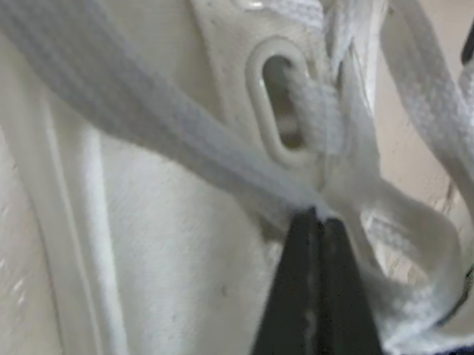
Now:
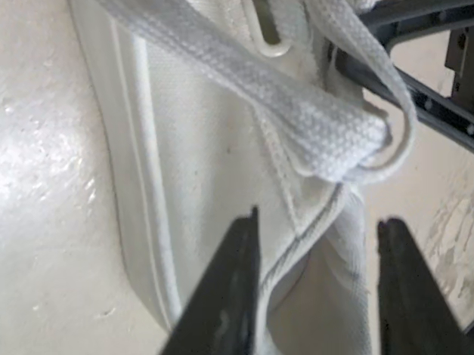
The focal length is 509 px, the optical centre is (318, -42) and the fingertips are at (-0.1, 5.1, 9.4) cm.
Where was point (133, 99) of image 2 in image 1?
[80, 219]
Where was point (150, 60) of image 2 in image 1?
[108, 171]
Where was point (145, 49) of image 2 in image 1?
[100, 152]
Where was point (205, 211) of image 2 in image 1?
out of view
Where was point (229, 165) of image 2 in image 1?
[223, 310]
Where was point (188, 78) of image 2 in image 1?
[164, 194]
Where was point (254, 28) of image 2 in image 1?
[267, 125]
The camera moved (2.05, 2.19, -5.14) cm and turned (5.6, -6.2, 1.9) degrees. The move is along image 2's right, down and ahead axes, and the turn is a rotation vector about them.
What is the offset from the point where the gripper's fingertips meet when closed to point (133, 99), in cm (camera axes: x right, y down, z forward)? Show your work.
Match in image 1: (80, 219)
Lens distortion: small
Corrected for the turn = (80, 219) rotated by (-5.6, 6.2, -1.9) degrees = (142, 279)
Parallax in y = 279 - 99 = 180 px
Pixels from centre = 279 - (-42) = 321 px
Depth = (focal length * move down - pixels from centre * move ahead) / parallax = (509 * 2.19 - 321 * (-5.14)) / 180 = (1114.71 - (-1649.94)) / 180 = 2764.65 / 180 = 15.4 cm
Right of the camera ~ -5.5 cm
Down from the camera ~ 4.0 cm
From the fingertips = (right, down, depth) - fingertips = (-5.5, 4.0, 15.4) - (-0.1, 5.1, 9.4) = (-5.4, -1.1, 6.0) cm
Would closing now pinch that exact spot? no
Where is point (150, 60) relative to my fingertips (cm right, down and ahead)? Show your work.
Match in image 1: (108, 171)
Lens distortion: small
Corrected for the turn = (108, 171) rotated by (-5.6, 6.2, -1.9) degrees = (170, 229)
Parallax in y = 229 - 60 = 169 px
Pixels from centre = 229 - (-42) = 271 px
Depth = (focal length * move down - pixels from centre * move ahead) / parallax = (509 * 2.19 - 271 * (-5.14)) / 169 = (1114.71 - (-1392.94)) / 169 = 2507.65 / 169 = 14.8 cm
Right of the camera ~ -4.9 cm
Down from the camera ~ 2.8 cm
From the fingertips = (right, down, depth) - fingertips = (-4.9, 2.8, 14.8) - (-0.1, 5.1, 9.4) = (-4.8, -2.3, 5.4) cm
Would closing now pinch that exact spot? no
